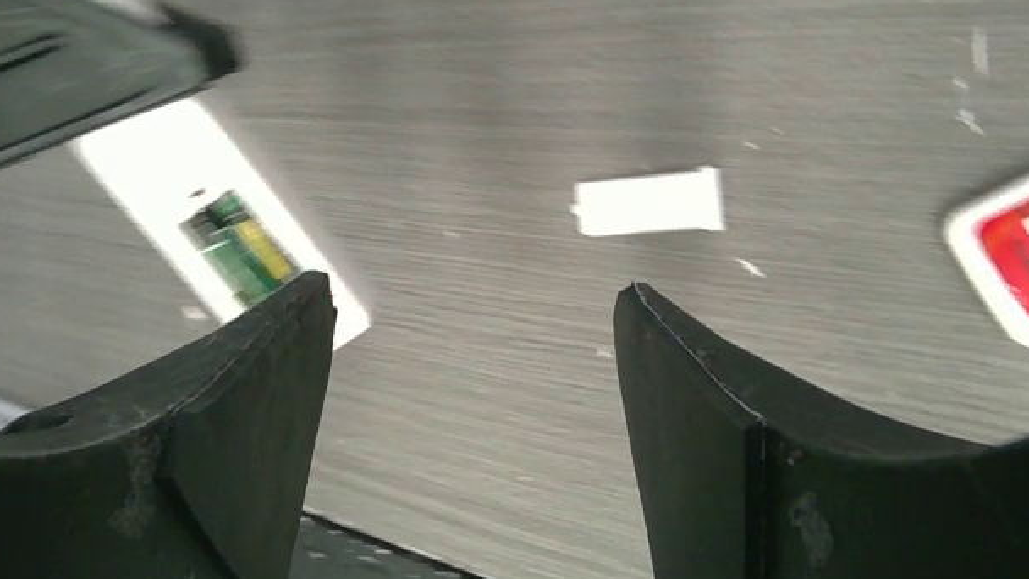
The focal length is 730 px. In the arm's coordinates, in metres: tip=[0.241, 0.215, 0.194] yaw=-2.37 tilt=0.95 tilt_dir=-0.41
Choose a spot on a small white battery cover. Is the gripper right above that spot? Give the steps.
Small white battery cover: pixel (650, 204)
Where the gripper would land: (681, 239)
Offset right in the picture ≈ -0.013 m
Offset up in the picture ≈ 0.015 m
Picture right, in the arm's axes = (cos(yaw), sin(yaw)) = (cos(-2.37), sin(-2.37)) = (-0.717, -0.697)
Picture up, in the arm's axes = (-sin(yaw), cos(yaw)) = (0.697, -0.717)
Move = offset right · picture right + offset up · picture up = -0.013 · (-0.717, -0.697) + 0.015 · (0.697, -0.717) = (0.020, -0.002) m
Goal = tip + move = (0.241, 0.215) + (0.020, -0.002) = (0.261, 0.213) m
Distance to move = √(0.020² + (-0.002)²) = 0.02010 m
Lined up (within 0.02 m)? 0.02010 ≥ 0.02, so no
